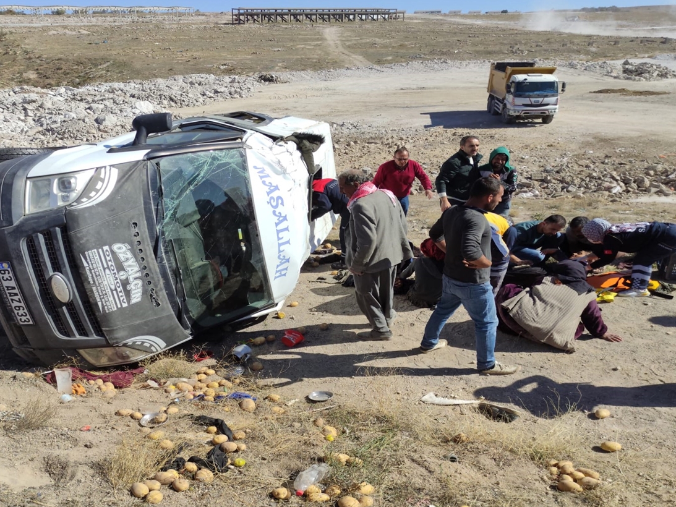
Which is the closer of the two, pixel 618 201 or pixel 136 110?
pixel 618 201

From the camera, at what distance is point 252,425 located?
15.3ft

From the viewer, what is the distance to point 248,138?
238 inches

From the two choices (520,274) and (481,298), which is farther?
(520,274)

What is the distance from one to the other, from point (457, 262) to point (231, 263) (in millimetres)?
2022

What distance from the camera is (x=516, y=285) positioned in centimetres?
661

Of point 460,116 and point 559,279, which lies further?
point 460,116

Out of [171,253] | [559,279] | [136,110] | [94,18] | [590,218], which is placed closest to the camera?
[171,253]

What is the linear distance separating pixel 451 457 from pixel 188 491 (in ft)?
5.85

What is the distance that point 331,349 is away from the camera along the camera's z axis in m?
6.24

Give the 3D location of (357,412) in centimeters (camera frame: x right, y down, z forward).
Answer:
(15, 127, 491)

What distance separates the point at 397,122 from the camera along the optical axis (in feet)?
74.7

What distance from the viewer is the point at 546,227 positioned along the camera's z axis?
738cm

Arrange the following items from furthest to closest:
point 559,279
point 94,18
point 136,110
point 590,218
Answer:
point 94,18 > point 136,110 > point 590,218 > point 559,279

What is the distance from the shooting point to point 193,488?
3776 mm

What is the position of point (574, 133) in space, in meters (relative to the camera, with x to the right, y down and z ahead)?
(7.47, -3.79, 19.66)

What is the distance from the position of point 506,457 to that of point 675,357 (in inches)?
107

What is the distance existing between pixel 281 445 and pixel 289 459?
6.1 inches

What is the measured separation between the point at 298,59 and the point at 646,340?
132ft

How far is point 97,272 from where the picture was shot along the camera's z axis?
4.86 metres

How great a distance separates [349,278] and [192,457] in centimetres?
405

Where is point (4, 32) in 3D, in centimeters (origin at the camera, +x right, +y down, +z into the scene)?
(-3045, -2015, 5581)

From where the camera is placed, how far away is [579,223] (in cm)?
737
